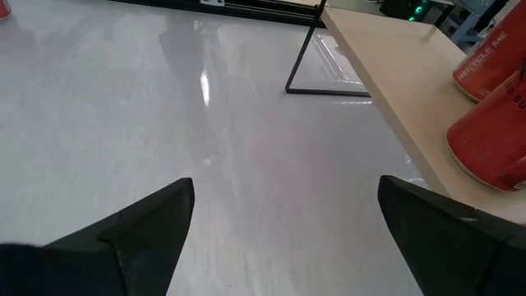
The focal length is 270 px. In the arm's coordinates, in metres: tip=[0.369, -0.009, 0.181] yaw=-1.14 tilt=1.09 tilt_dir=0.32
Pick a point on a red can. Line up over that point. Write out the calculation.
Red can: pixel (486, 136)
Where the gripper would land: below the image
Offset right in the image ≈ 0.156 m
Offset up in the image ≈ 0.074 m
Image right, in the arm's axes = (cos(yaw), sin(yaw)) = (cos(-1.14), sin(-1.14)) = (0.418, -0.909)
Image up, in the arm's axes = (-sin(yaw), cos(yaw)) = (0.909, 0.418)
Move = offset right · image right + offset up · image up = 0.156 · (0.418, -0.909) + 0.074 · (0.909, 0.418) = (0.132, -0.111) m
Goal = tip + move = (0.369, -0.009) + (0.132, -0.111) = (0.501, -0.120) m
Length of the move = √(0.132² + (-0.111)²) = 0.172 m
Lined up to begin with (within 0.02 m)? 0.172 ≥ 0.02, so no
